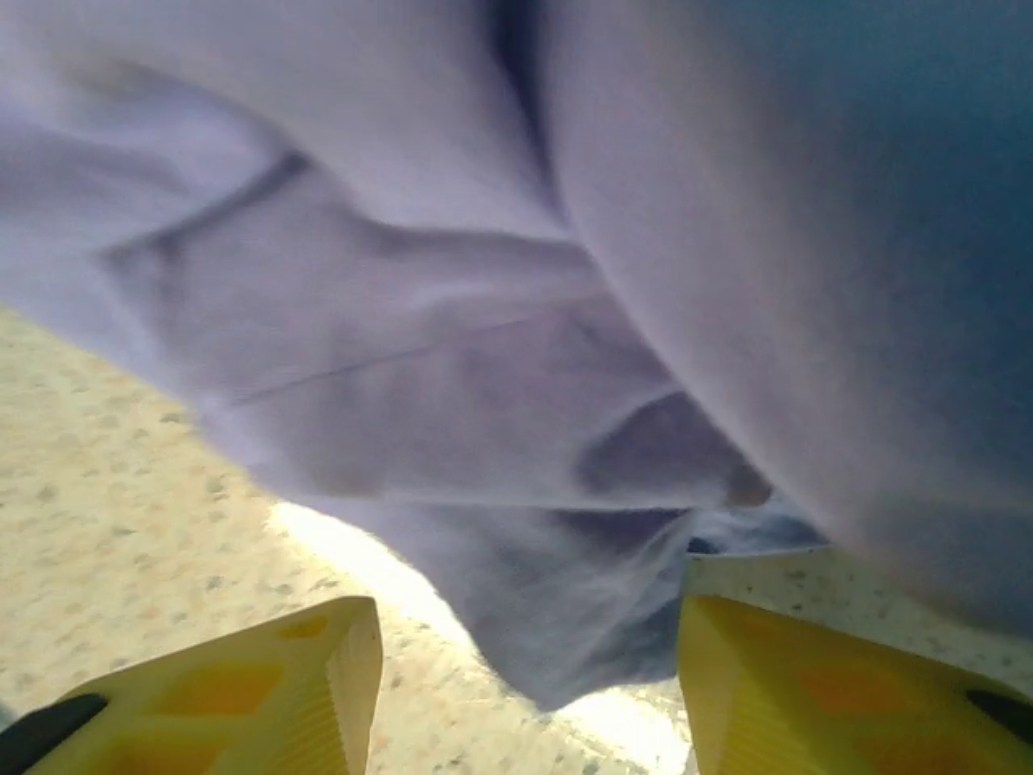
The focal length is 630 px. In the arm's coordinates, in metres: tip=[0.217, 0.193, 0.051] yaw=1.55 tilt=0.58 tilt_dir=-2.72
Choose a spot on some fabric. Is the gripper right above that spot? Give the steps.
Fabric: at (504, 275)
Spot straight below the gripper: (546, 608)
Error right in the image ~ 0.002 m
Error up in the image ~ 0.048 m
Image right, in the arm's axes = (cos(yaw), sin(yaw)) = (cos(1.55), sin(1.55)) = (0.021, 1.000)
Image up, in the arm's axes = (-sin(yaw), cos(yaw)) = (-1.000, 0.021)
Move = error right * image right + error up * image up = 0.002 * (0.021, 1.000) + 0.048 * (-1.000, 0.021) = (-0.048, 0.003) m
New position = tip + move = (0.217, 0.193) + (-0.048, 0.003) = (0.169, 0.196) m
Distance to move = sqrt((-0.048)**2 + 0.003**2) = 0.048 m
Lined up (within 0.02 m)? 0.048 >= 0.02, so no
